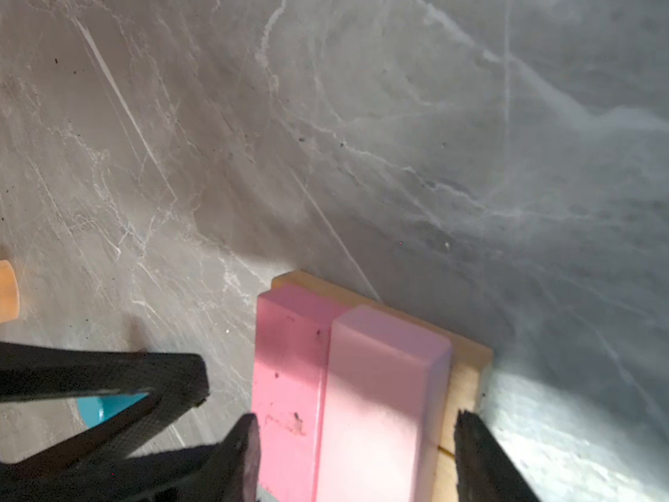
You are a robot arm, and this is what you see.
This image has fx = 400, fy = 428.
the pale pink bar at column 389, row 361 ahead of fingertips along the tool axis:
9 millimeters
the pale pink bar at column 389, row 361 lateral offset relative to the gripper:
right: 9 millimeters
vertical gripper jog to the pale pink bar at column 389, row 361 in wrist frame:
up: 12 millimeters
